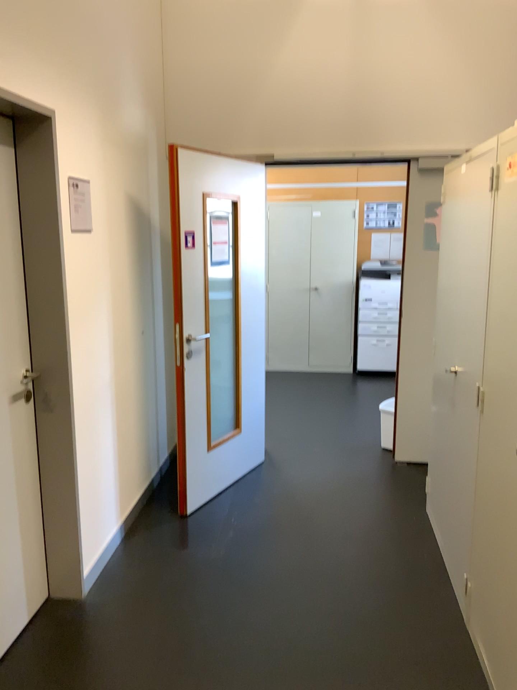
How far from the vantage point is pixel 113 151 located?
2.79 metres

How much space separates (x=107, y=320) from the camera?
109 inches

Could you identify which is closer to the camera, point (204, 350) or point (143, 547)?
point (143, 547)

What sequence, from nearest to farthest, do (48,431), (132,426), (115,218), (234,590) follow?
(48,431)
(234,590)
(115,218)
(132,426)

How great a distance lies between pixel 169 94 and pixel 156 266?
118cm

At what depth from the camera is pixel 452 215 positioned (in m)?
2.52

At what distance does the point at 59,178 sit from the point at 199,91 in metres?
1.81

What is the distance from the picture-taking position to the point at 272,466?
392 centimetres

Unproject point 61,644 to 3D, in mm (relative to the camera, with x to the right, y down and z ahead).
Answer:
(-751, 1178, 2201)

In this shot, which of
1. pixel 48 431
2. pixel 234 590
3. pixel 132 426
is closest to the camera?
pixel 48 431

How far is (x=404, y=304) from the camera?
3.88 meters

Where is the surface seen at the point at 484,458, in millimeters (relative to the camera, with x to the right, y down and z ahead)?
(820, 435, 2066)

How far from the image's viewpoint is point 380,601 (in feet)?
8.12

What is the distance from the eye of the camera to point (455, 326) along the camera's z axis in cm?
239

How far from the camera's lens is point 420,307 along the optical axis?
3742mm

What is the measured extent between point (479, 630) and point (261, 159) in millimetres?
2808

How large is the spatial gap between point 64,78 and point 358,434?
10.9ft

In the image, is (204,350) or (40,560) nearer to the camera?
(40,560)

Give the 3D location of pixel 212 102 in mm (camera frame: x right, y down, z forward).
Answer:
(-288, -1511, 3686)

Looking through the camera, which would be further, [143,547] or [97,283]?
[143,547]

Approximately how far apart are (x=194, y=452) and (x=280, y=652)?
4.20 ft

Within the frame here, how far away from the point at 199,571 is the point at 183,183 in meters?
1.94

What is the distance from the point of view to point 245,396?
3.78 meters
